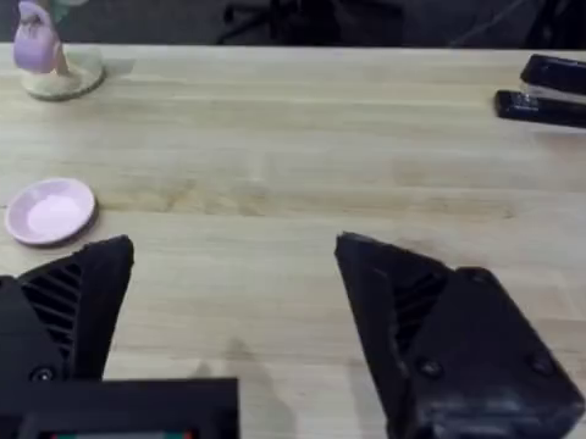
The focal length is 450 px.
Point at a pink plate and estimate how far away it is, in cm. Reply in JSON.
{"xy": [50, 209], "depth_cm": 41.6}
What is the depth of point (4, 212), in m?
0.421
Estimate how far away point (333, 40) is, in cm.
230.0
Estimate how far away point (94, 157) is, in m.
0.469
